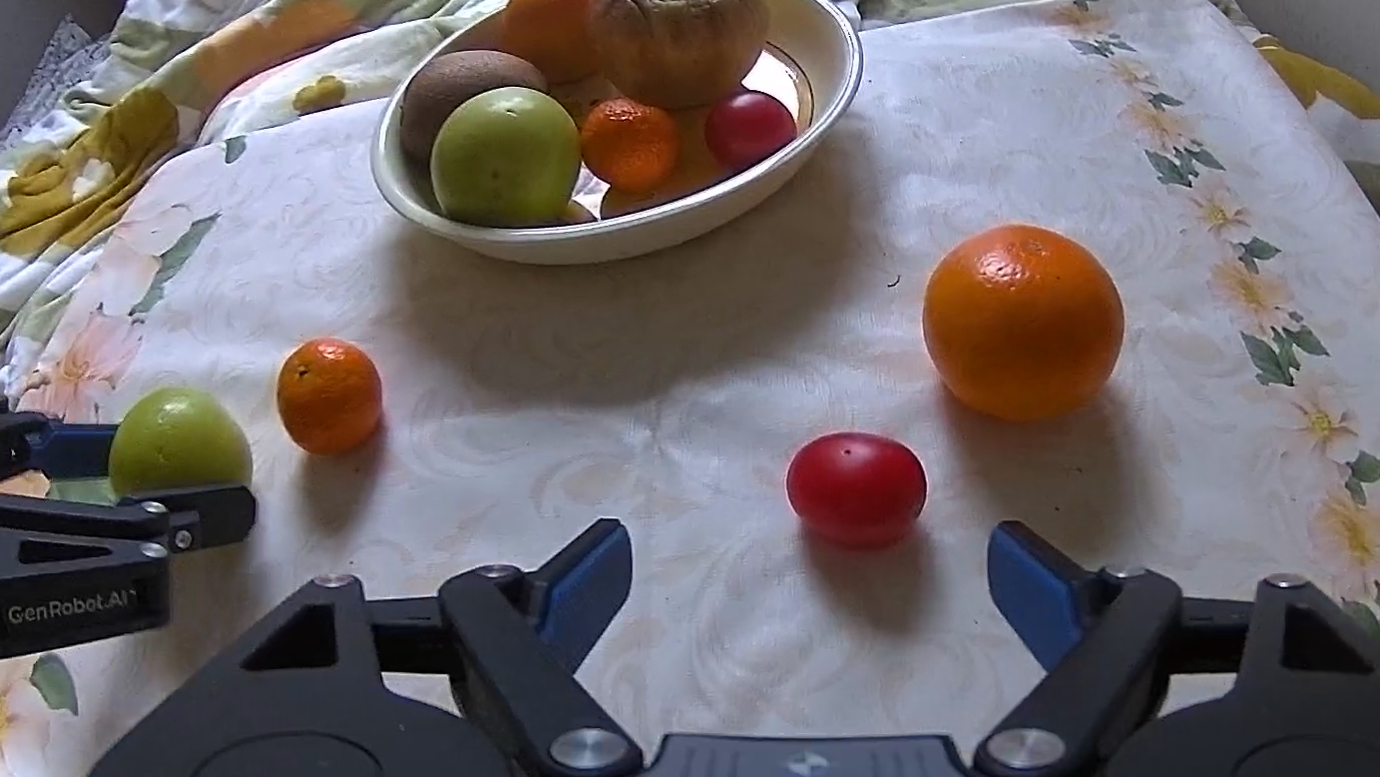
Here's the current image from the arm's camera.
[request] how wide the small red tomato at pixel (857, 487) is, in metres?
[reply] About 0.03 m.
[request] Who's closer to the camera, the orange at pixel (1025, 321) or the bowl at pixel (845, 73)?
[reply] The orange.
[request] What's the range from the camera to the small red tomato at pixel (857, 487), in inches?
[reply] About 7 in.
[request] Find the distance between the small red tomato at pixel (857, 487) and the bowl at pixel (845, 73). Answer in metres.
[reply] About 0.16 m.
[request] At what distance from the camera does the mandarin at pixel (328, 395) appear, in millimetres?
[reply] About 190 mm.
